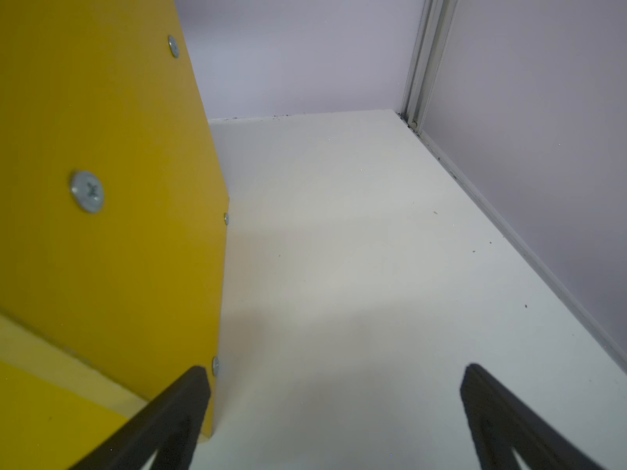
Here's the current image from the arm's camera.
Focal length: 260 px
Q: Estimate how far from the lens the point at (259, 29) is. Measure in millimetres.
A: Roughly 361mm.
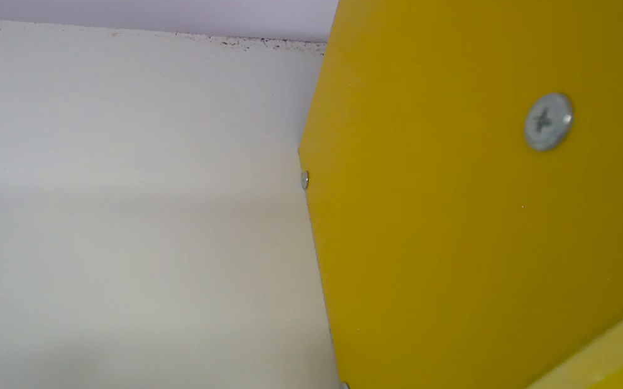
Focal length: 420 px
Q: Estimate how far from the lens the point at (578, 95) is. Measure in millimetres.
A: Roughly 97mm.
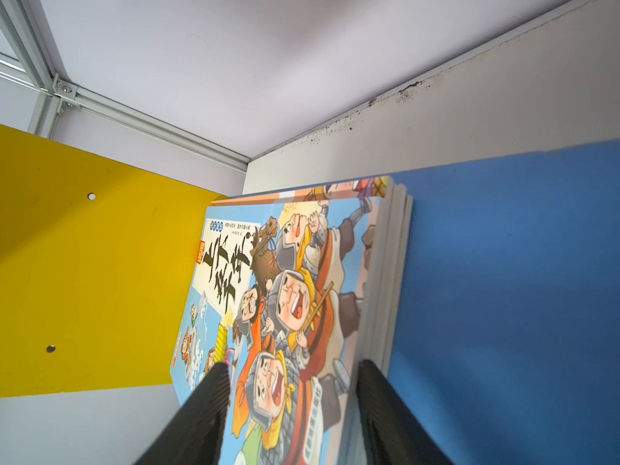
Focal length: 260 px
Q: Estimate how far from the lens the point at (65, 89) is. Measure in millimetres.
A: Roughly 456mm.
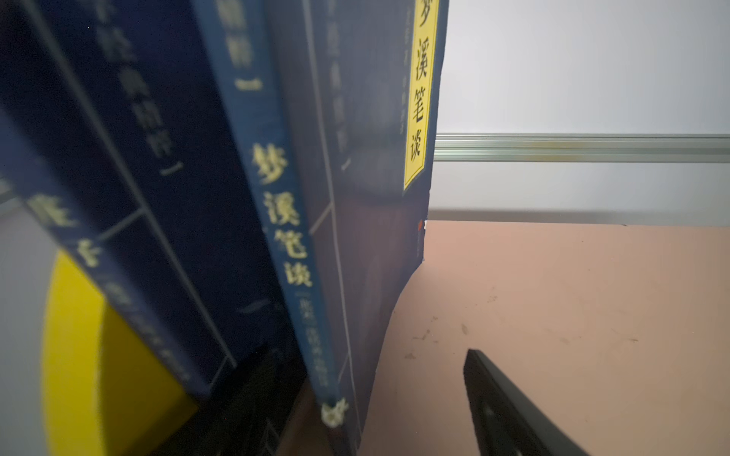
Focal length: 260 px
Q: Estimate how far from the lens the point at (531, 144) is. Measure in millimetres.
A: Roughly 374mm.
